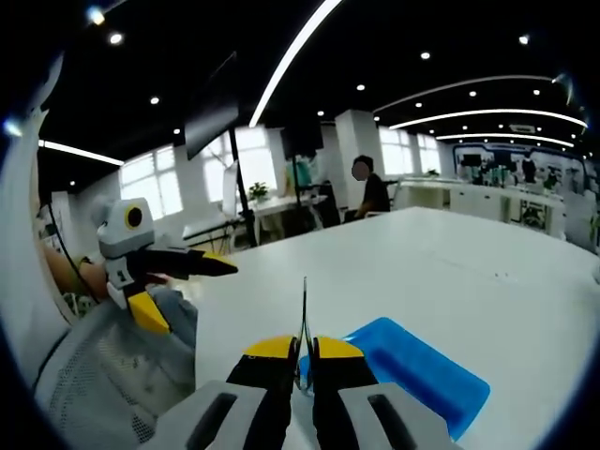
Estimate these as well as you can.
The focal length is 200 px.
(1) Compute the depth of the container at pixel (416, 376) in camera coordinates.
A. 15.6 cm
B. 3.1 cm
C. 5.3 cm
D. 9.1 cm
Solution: A
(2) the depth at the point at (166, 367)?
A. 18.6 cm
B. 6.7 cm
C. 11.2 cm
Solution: A
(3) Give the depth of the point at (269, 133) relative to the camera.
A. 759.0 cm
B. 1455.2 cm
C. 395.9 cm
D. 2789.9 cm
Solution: C
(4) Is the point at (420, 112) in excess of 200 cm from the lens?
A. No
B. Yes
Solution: B
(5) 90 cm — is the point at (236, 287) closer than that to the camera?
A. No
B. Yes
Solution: B
